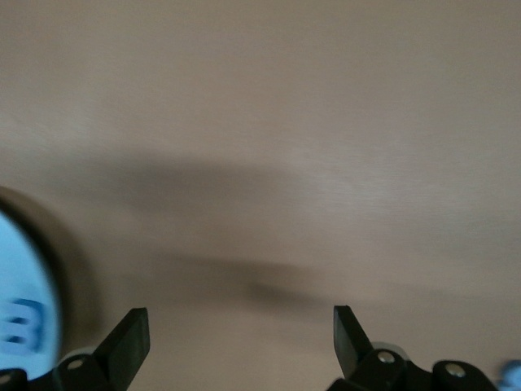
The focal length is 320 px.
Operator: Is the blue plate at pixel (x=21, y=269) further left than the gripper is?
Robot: yes
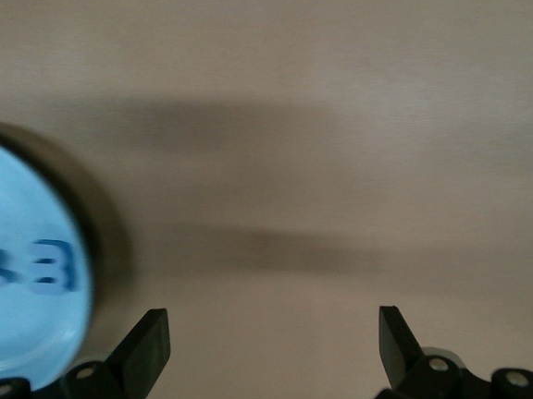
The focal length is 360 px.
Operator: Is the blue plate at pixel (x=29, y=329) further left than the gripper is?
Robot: yes
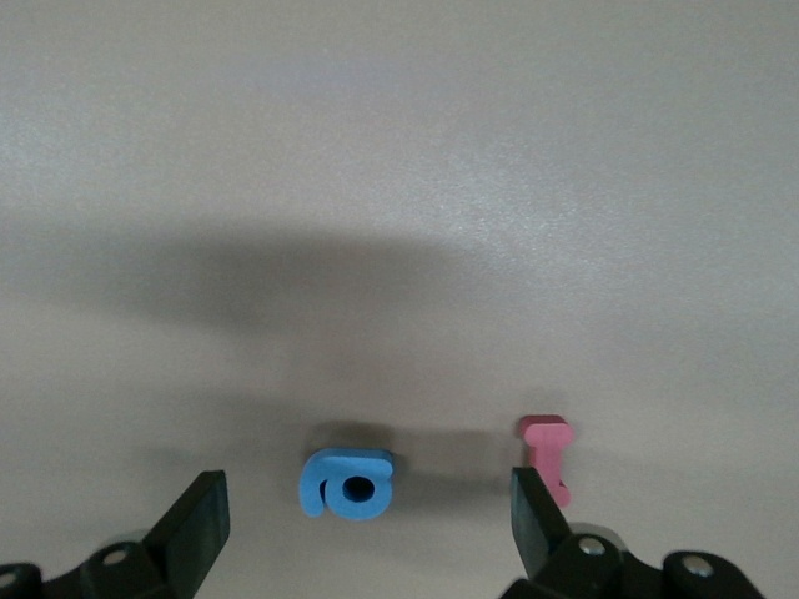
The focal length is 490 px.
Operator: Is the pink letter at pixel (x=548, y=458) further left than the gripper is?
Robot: no
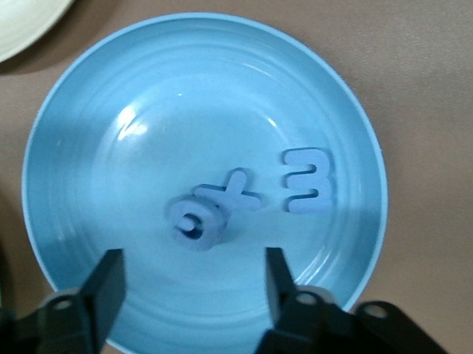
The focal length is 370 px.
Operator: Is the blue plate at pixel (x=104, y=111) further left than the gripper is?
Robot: yes
